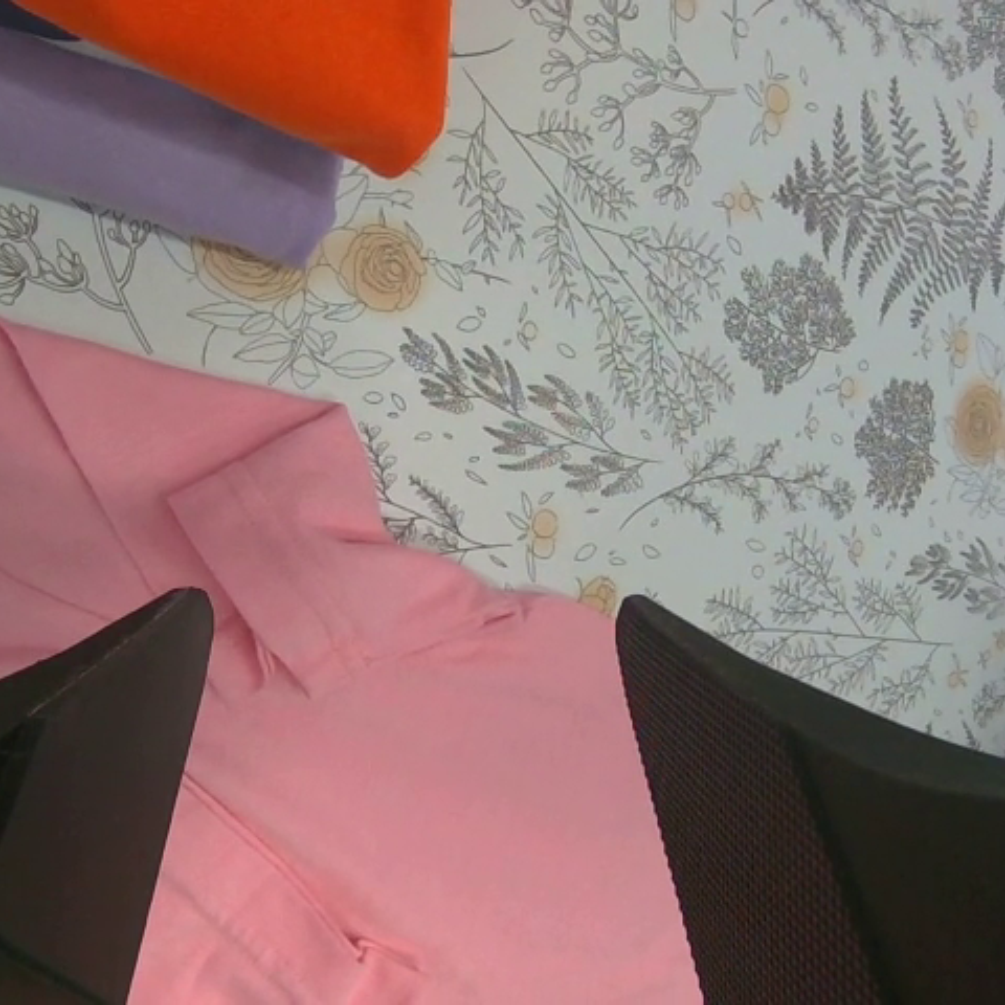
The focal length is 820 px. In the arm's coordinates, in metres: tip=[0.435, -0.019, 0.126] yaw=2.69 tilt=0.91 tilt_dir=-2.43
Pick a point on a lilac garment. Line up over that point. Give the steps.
Lilac garment: at (19, 109)
Going straight down, the gripper lands at: (274, 557)
Offset right in the picture ≈ -0.060 m
Offset up in the picture ≈ 0.106 m
Picture right, in the arm's axes = (cos(yaw), sin(yaw)) = (cos(2.69), sin(2.69)) = (-0.900, 0.436)
Picture up, in the arm's axes = (-sin(yaw), cos(yaw)) = (-0.436, -0.900)
Move = offset right × picture right + offset up × picture up = -0.060 × (-0.900, 0.436) + 0.106 × (-0.436, -0.900) = (0.008, -0.122) m
New position = tip + move = (0.435, -0.019) + (0.008, -0.122) = (0.443, -0.141) m
Distance to move = √(0.008² + (-0.122)²) = 0.122 m
Lined up before the move (within 0.02 m)? 0.122 ≥ 0.02, so no
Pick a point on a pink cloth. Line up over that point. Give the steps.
Pink cloth: at (415, 821)
Going straight down, the gripper lands at: (274, 557)
Offset right in the picture ≈ 0.058 m
Offset up in the picture ≈ -0.097 m
Picture right, in the arm's axes = (cos(yaw), sin(yaw)) = (cos(2.69), sin(2.69)) = (-0.900, 0.436)
Picture up, in the arm's axes = (-sin(yaw), cos(yaw)) = (-0.436, -0.900)
Move = offset right × picture right + offset up × picture up = 0.058 × (-0.900, 0.436) + (-0.097) × (-0.436, -0.900) = (-0.010, 0.113) m
New position = tip + move = (0.435, -0.019) + (-0.010, 0.113) = (0.425, 0.094) m
Distance to move = √((-0.010)² + 0.113²) = 0.113 m
Lined up before the move (within 0.02 m)? 0.113 ≥ 0.02, so no
